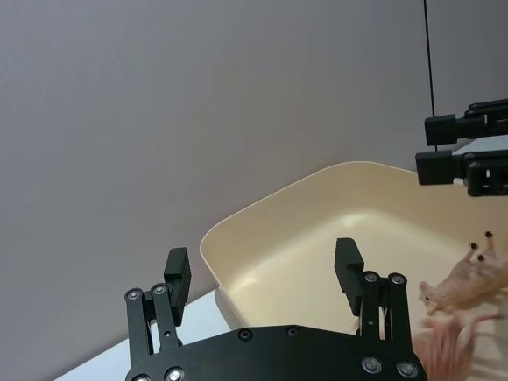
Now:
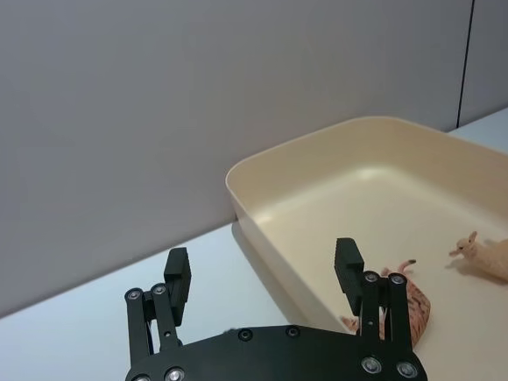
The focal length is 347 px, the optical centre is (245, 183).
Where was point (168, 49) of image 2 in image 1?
[128, 123]
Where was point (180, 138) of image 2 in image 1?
[150, 208]
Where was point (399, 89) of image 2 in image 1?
[371, 132]
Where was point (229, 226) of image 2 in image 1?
[213, 293]
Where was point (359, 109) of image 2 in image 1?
[333, 156]
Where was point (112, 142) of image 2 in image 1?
[78, 221]
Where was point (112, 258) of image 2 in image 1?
[89, 342]
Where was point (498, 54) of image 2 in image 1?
[463, 87]
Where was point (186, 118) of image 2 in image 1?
[154, 188]
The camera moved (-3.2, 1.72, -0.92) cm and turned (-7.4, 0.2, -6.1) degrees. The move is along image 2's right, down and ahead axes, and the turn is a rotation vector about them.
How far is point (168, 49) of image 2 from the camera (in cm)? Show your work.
Same point in image 1: (128, 123)
Lens distortion: small
With the camera's turn undone = (128, 123) rotated by (7.4, -0.2, 6.1) degrees = (132, 63)
Shift in x = 132 - 168 = -36 px
Pixels from centre = 132 - 245 = -113 px
Depth = (focal length × move right - pixels from centre × move ahead) / shift = (347 × (-3.2) - (-113) × (-0.92)) / (-36) = (-1110.4 - 103.96) / (-36) = -1214.36 / (-36) = 33.7 cm
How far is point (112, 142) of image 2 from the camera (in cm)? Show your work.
Same point in image 1: (78, 221)
Lens distortion: small
With the camera's turn undone = (78, 221) rotated by (7.4, -0.2, 6.1) degrees = (76, 158)
Shift in x = 76 - 112 = -36 px
Pixels from centre = 76 - 245 = -169 px
Depth = (focal length × move right - pixels from centre × move ahead) / shift = (347 × (-3.2) - (-169) × (-0.92)) / (-36) = (-1110.4 - 155.48) / (-36) = -1265.88 / (-36) = 35.2 cm
